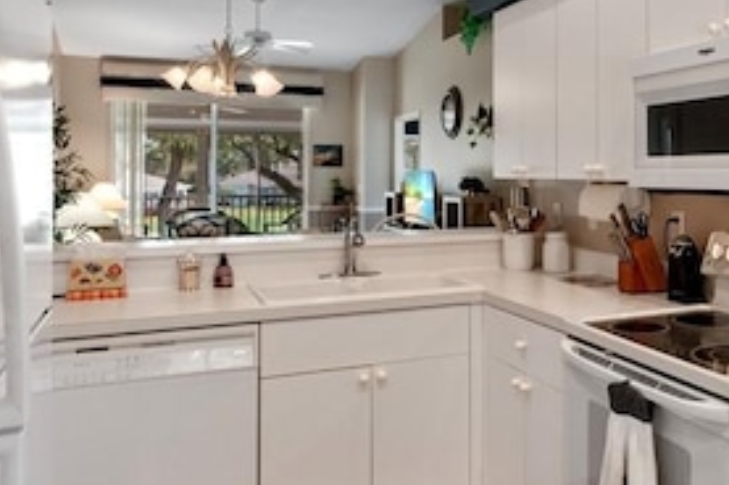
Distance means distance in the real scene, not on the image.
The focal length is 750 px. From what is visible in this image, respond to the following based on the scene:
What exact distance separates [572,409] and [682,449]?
487 millimetres

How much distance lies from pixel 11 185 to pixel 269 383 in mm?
1719

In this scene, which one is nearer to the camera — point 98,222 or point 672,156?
point 672,156

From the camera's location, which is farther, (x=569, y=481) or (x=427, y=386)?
(x=427, y=386)

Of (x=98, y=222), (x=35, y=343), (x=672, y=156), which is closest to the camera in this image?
(x=35, y=343)

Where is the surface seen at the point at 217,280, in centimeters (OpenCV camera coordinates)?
(-53, 14, 308)

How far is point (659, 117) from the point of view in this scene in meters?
2.16

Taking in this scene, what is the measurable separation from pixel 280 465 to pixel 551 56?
5.88 feet

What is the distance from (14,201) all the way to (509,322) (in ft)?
6.07

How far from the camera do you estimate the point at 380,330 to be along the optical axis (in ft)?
8.93

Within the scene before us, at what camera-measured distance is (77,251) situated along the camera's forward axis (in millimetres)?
2965

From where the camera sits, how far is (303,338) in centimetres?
267

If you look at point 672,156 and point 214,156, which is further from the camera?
point 214,156

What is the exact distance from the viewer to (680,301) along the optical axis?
2.42 metres

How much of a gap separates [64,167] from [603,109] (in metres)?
3.10

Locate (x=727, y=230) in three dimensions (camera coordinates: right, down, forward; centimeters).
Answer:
(122, -4, 233)

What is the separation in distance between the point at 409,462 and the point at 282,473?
0.44 m

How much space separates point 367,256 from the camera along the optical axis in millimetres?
3303

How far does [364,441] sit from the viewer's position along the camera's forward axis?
9.00ft

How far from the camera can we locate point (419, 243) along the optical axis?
3384mm

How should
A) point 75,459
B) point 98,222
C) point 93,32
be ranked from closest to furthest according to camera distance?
point 75,459, point 98,222, point 93,32

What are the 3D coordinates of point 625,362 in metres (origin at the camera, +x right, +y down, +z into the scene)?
(0.69, 0.32, 1.89)

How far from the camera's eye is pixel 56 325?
2.55 metres
